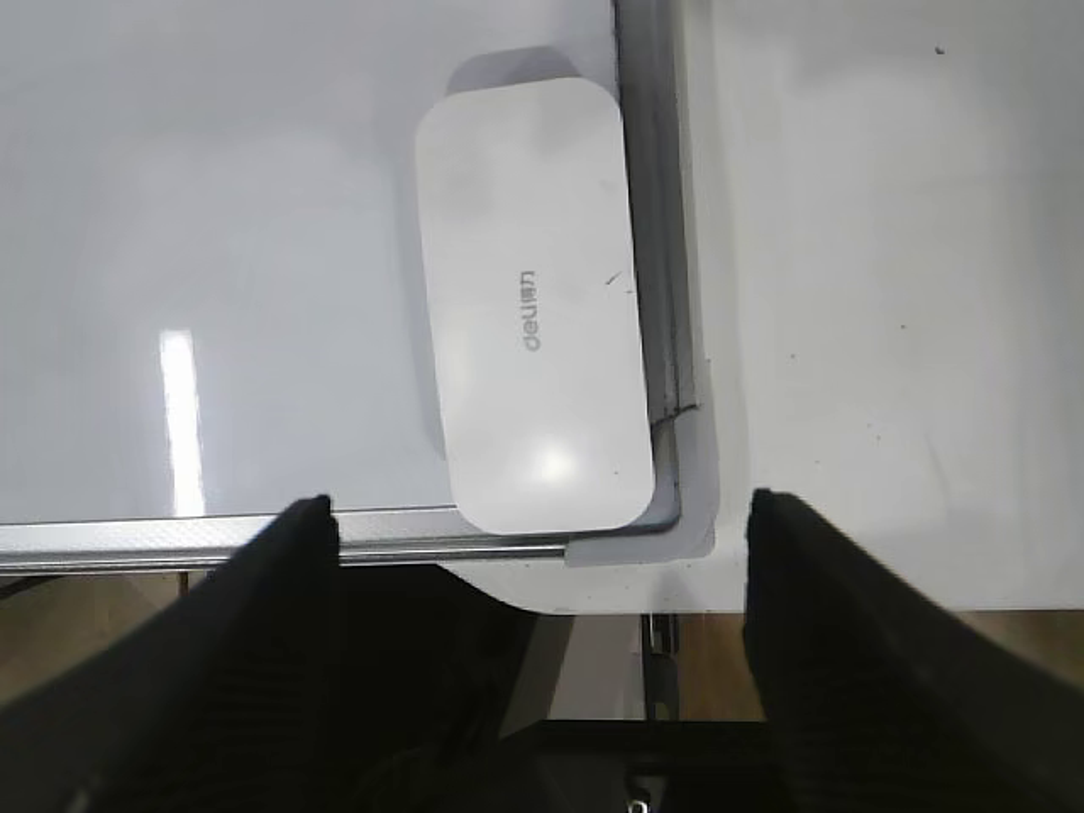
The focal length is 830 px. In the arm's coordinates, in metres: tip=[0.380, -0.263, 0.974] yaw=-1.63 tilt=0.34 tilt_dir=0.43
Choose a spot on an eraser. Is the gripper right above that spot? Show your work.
Eraser: at (537, 305)
Where the gripper would land: (596, 411)
Error right in the picture ≈ -0.017 m
Error up in the picture ≈ 0.030 m
Picture right, in the arm's axes = (cos(yaw), sin(yaw)) = (cos(-1.63), sin(-1.63)) = (-0.059, -0.998)
Picture up, in the arm's axes = (-sin(yaw), cos(yaw)) = (0.998, -0.059)
Move = error right · picture right + error up · picture up = -0.017 · (-0.059, -0.998) + 0.030 · (0.998, -0.059) = (0.031, 0.015) m
New position = tip + move = (0.380, -0.263) + (0.031, 0.015) = (0.411, -0.248) m
Distance to move = √(0.031² + 0.015²) = 0.034 m
Lined up (within 0.02 m)? 0.034 ≥ 0.02, so no
